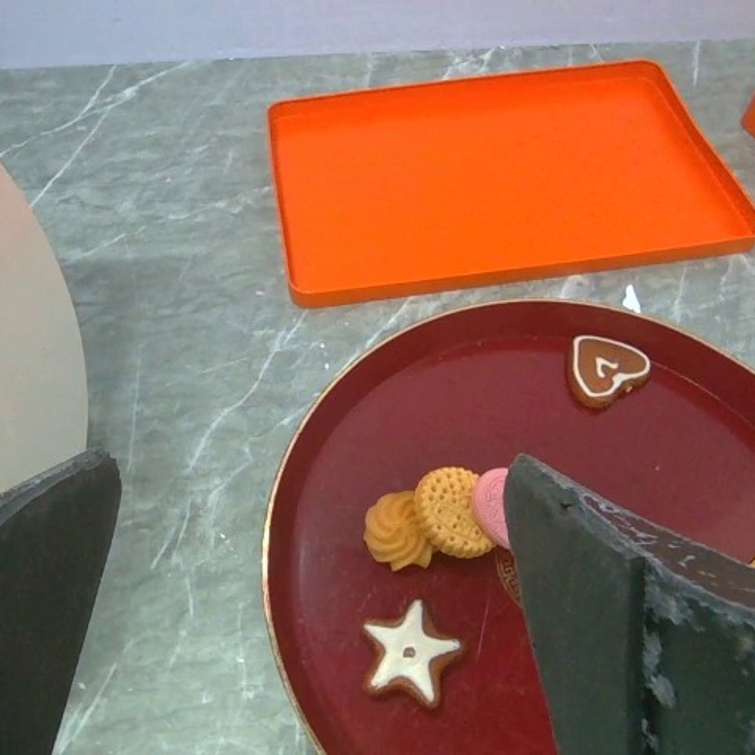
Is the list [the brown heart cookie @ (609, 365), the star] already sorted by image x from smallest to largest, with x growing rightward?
No
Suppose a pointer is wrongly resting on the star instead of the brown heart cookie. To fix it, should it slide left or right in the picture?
Right
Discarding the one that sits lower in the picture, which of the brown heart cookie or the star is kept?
The brown heart cookie
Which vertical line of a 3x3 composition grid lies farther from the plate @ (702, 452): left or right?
Left
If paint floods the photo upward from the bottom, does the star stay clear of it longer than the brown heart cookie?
No
